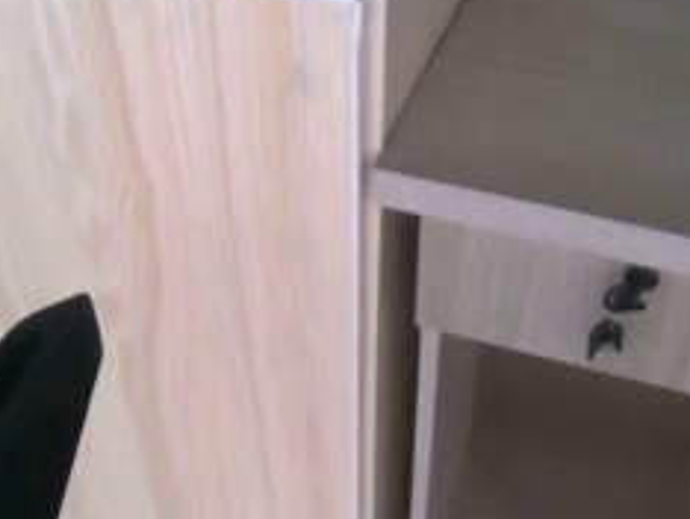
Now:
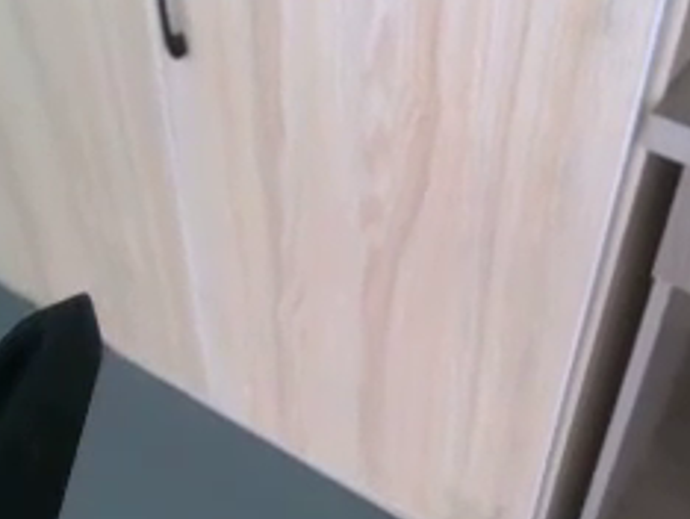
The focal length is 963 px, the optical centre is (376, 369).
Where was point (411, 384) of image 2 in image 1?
[202, 467]
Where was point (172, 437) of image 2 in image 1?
out of view
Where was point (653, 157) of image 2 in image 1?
[386, 212]
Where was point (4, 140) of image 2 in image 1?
out of view
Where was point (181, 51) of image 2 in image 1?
out of view
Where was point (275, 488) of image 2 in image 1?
out of view
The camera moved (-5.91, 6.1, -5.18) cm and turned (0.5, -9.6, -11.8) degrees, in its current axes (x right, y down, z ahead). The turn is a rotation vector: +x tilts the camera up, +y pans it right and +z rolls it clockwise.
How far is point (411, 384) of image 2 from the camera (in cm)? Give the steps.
Match in image 1: (202, 467)
Lens distortion: small
Without the rotation = (202, 467) rotated by (-0.5, 9.6, 11.8) degrees = (347, 453)
Shift in y = 453 - 384 = 69 px
Pixels from centre = 453 - 369 = 84 px
Depth = (focal length * move down - pixels from centre * move ahead) / shift = (963 * 6.1 - 84 * (-5.18)) / 69 = (5874.3 - (-435.12)) / 69 = 6309.42 / 69 = 91.4 cm
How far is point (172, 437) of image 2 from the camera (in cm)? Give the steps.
Match in image 1: out of view, so can't triangulate
Depth ~ 120.9 cm
